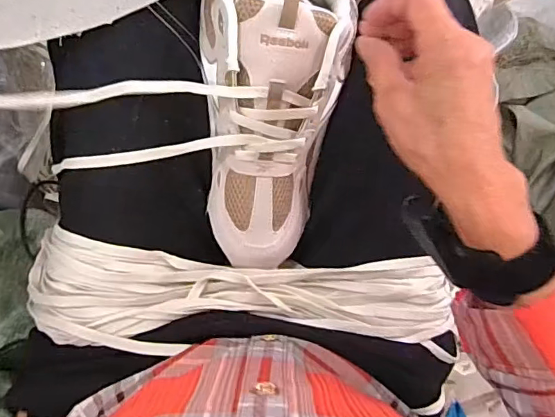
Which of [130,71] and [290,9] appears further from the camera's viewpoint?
[130,71]

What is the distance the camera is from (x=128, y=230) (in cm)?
48.5

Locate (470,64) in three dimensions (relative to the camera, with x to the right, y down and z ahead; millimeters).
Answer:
(99, -73, 249)

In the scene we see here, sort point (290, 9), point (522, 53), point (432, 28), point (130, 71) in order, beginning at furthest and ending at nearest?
1. point (522, 53)
2. point (130, 71)
3. point (290, 9)
4. point (432, 28)

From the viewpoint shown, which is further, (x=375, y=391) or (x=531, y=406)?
(x=375, y=391)

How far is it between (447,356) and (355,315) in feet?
0.271

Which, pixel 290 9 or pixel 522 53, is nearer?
pixel 290 9

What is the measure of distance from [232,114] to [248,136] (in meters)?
0.020

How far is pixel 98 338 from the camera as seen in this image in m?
0.378

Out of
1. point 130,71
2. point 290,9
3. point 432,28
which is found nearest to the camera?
point 432,28

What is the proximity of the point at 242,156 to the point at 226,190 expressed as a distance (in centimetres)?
3.2

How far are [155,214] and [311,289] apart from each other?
0.606 ft

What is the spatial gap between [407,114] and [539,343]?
0.143 meters

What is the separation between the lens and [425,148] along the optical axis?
0.855 feet

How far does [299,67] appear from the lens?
0.349 m

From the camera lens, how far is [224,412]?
244 millimetres

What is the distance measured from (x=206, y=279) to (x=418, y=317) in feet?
0.562

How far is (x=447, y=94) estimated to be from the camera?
0.250 m

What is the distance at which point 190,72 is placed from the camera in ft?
1.221

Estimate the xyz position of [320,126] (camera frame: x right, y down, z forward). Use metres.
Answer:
(0.034, -0.065, 0.394)

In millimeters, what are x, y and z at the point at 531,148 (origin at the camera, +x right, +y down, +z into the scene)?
(385, -90, 745)

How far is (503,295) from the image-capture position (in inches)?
10.81

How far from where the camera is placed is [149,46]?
364mm
